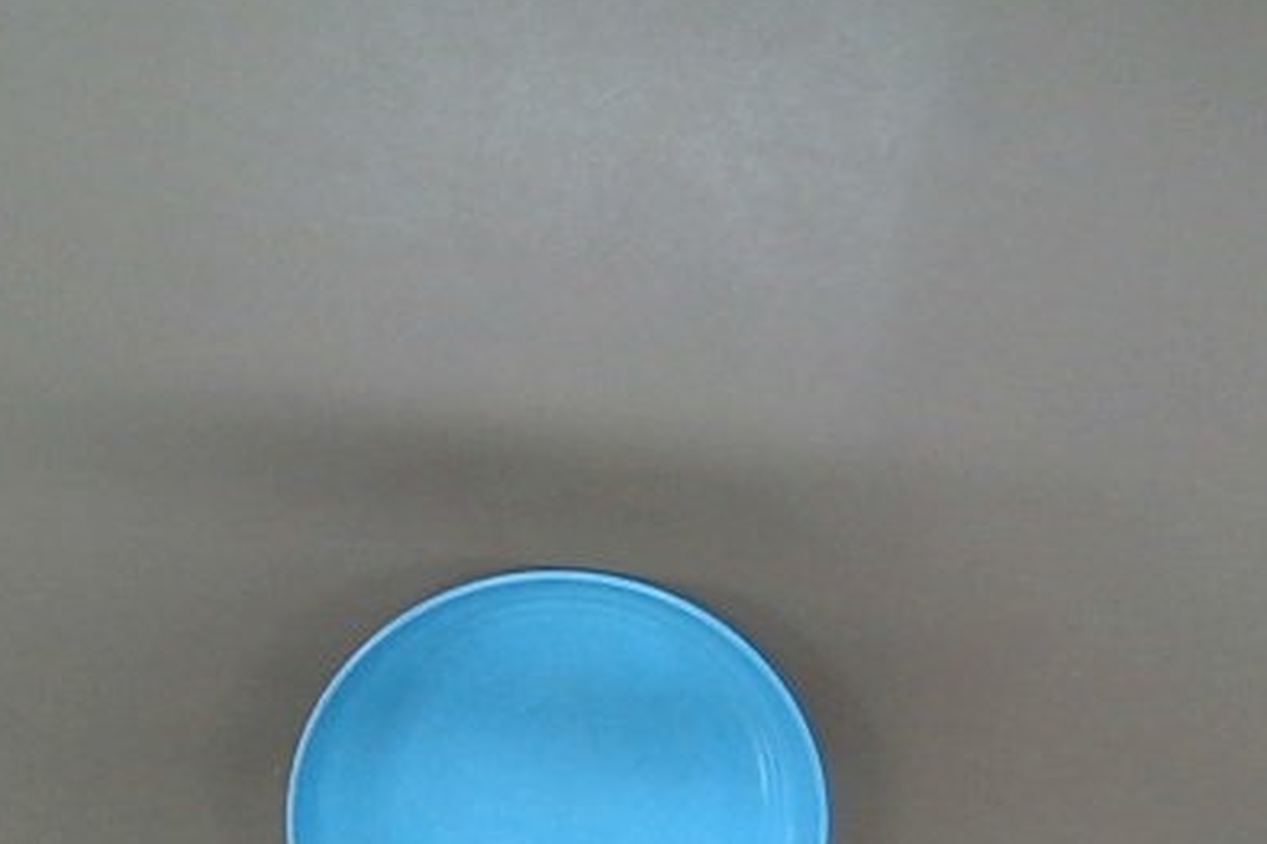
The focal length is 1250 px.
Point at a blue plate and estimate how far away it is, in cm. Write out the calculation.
Pixel: (559, 810)
Edges: (288, 821), (826, 821)
Apparent size = 826 - 288 = 538 px
Physical size ≈ 19.8 cm
Depth = focal length * physical size / apparent size = 1250 * 19.8 / 538 = 46.0 cm
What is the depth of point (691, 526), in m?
0.462
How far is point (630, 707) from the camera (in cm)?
47.2
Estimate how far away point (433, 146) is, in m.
0.433
